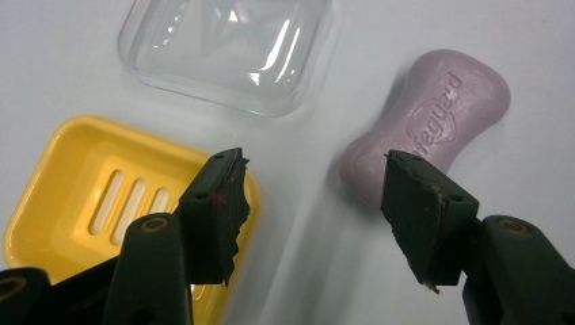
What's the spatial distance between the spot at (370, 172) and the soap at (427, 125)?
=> roughly 3.4 cm
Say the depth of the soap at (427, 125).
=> roughly 13.7 cm
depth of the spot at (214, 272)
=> roughly 7.6 cm
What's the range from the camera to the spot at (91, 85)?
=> roughly 21.5 cm
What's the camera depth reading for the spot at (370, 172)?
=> roughly 13.9 cm
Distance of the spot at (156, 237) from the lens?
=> roughly 6.5 cm
